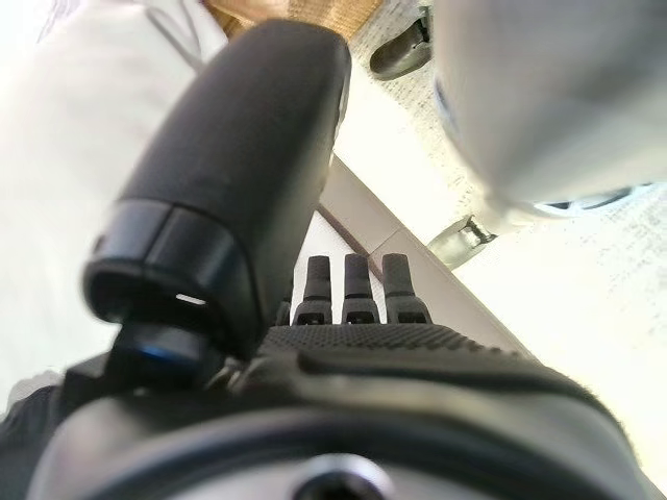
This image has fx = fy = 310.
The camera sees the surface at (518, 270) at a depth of 541 mm.
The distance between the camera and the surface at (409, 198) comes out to 621 mm.
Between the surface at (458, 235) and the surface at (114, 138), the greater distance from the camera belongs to the surface at (458, 235).
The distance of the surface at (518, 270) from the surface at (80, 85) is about 732 mm.
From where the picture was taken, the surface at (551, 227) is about 520 mm away.
